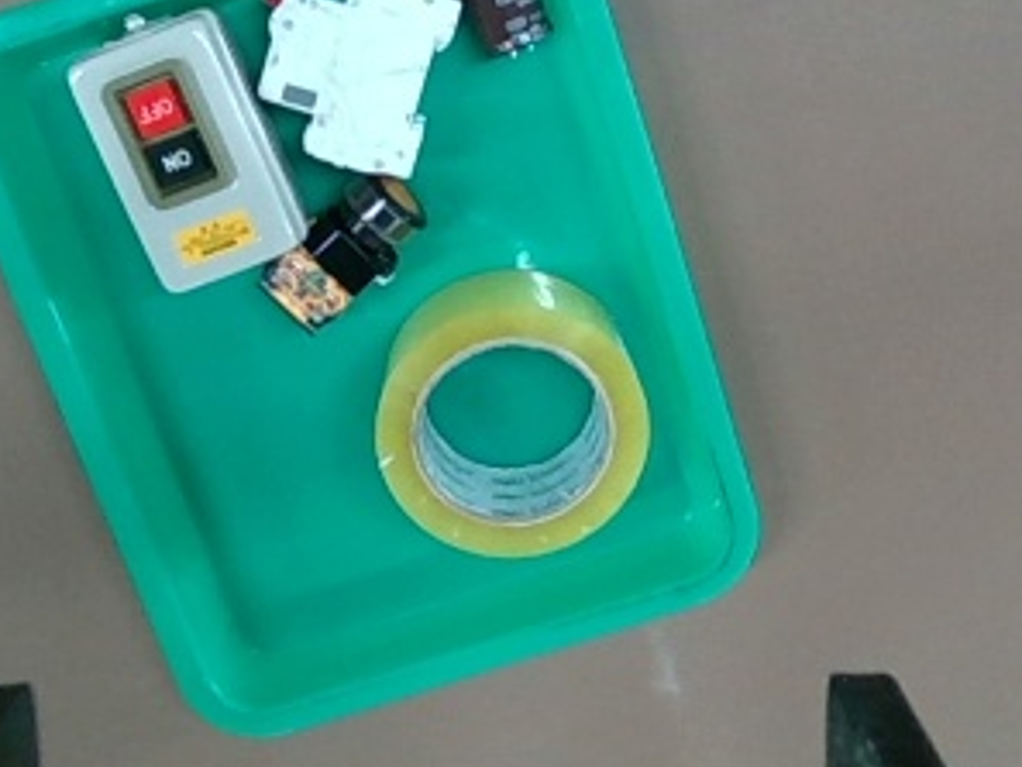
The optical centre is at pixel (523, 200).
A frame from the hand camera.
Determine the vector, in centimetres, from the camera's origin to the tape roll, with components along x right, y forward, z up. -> 0.0, 55.8, -13.0
